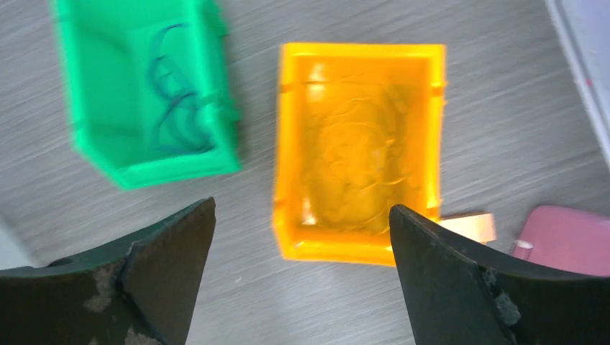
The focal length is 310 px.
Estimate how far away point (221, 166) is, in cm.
28.2
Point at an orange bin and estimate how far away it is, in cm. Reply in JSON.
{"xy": [360, 50], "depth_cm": 23.1}
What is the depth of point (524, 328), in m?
0.061
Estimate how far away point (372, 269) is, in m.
0.308
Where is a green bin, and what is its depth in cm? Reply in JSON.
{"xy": [173, 166], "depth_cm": 28.1}
